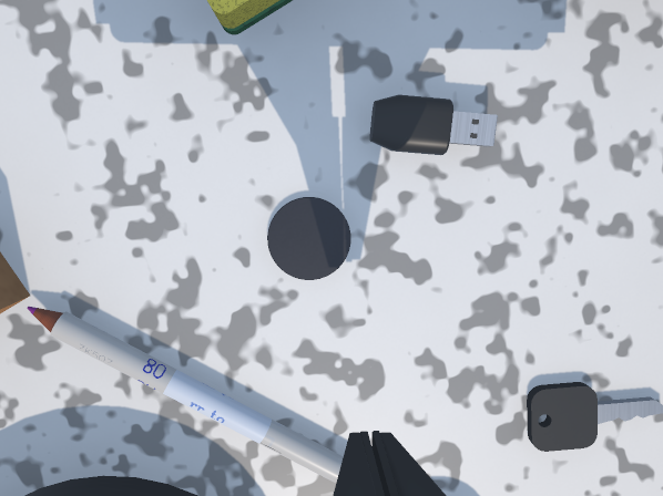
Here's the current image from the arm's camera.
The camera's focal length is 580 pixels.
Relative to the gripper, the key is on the right.
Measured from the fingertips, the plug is 8.3 cm away.
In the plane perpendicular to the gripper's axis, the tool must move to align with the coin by 1.2 cm left and 4.3 cm up.
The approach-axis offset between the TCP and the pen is 3.8 cm.
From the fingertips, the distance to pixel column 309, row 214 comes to 6.7 cm.
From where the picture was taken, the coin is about 16.2 cm away.
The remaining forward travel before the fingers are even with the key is 4.0 cm.
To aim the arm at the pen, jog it 4.6 cm left and 0.0 cm up.
